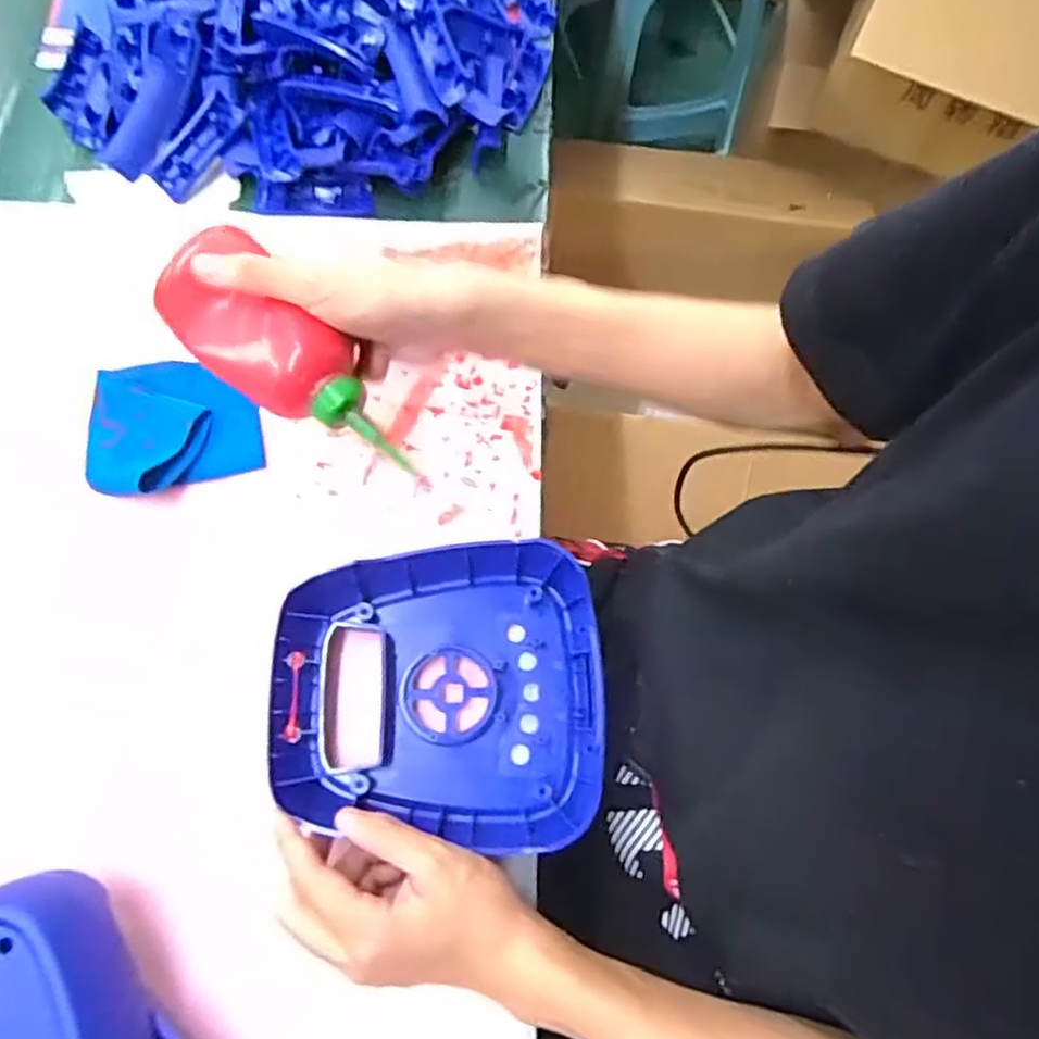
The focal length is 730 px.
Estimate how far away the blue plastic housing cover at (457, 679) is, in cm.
41.2
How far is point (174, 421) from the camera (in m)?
0.45
